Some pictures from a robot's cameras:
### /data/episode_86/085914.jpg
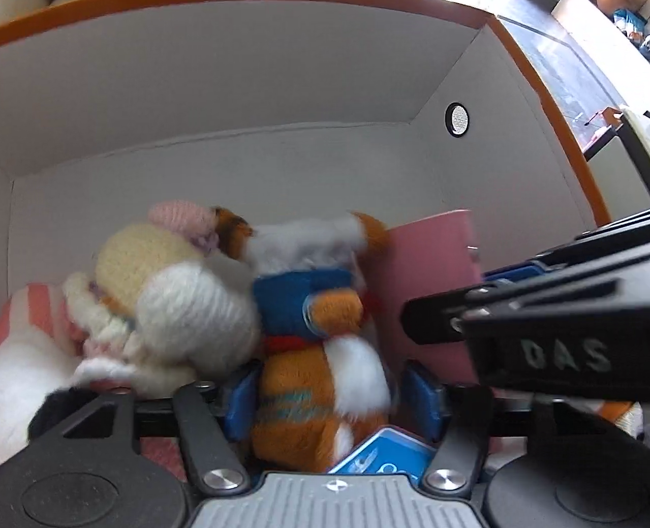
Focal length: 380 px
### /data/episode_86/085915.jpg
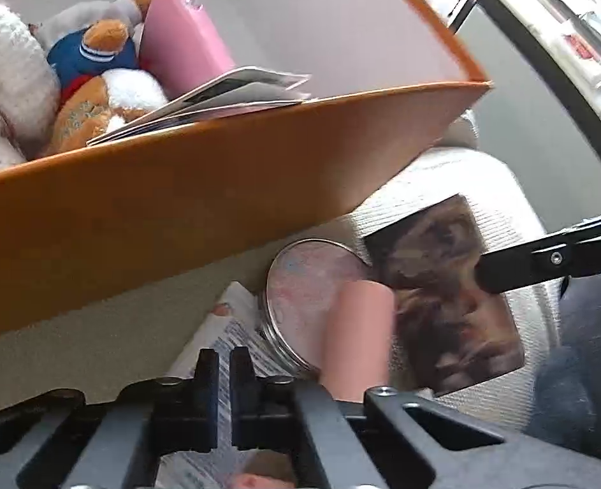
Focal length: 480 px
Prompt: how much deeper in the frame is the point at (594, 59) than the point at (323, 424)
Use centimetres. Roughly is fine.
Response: 59

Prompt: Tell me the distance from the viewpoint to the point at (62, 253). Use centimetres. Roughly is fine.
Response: 13

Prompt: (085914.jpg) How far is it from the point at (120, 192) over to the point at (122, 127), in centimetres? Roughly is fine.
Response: 4

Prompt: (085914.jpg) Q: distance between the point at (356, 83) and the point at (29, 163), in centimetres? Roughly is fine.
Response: 21

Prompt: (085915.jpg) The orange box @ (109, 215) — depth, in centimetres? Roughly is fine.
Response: 12

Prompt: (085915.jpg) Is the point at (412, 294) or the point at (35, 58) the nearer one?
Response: point at (35, 58)

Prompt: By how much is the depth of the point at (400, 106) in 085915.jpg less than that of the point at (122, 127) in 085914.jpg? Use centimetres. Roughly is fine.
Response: 3

